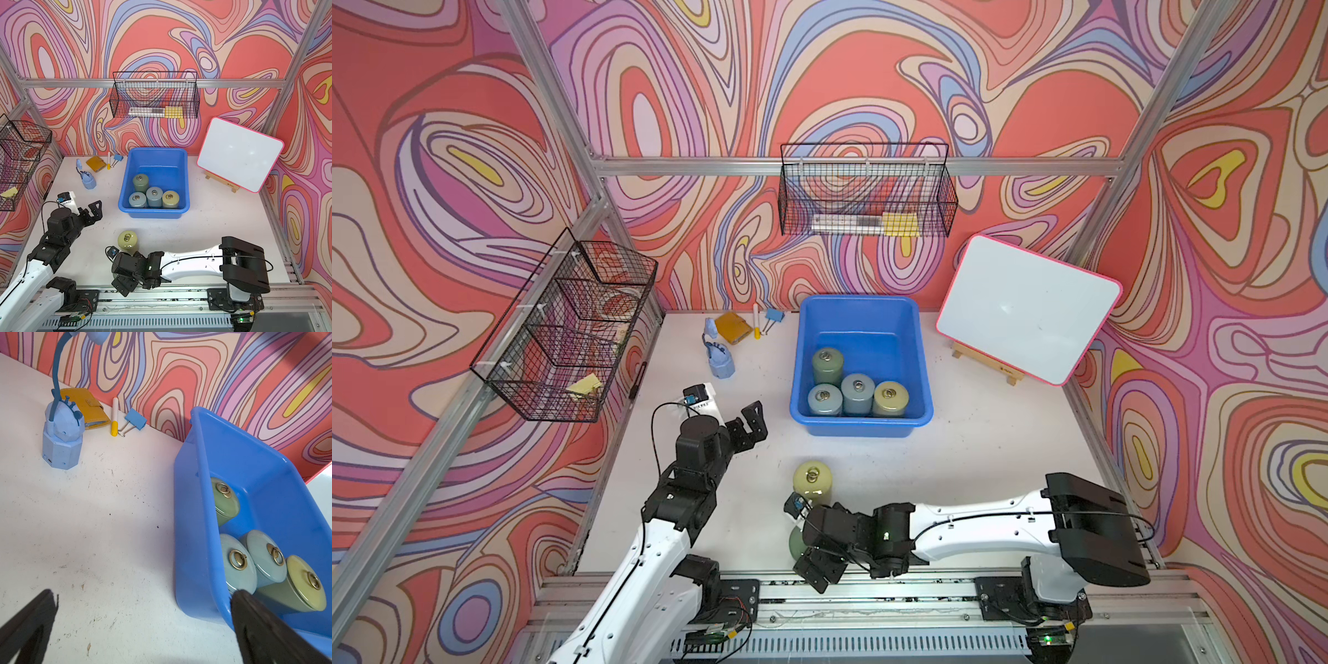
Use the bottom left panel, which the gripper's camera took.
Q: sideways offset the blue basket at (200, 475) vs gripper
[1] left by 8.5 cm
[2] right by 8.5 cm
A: 2
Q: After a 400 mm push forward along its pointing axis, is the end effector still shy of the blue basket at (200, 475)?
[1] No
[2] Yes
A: 1
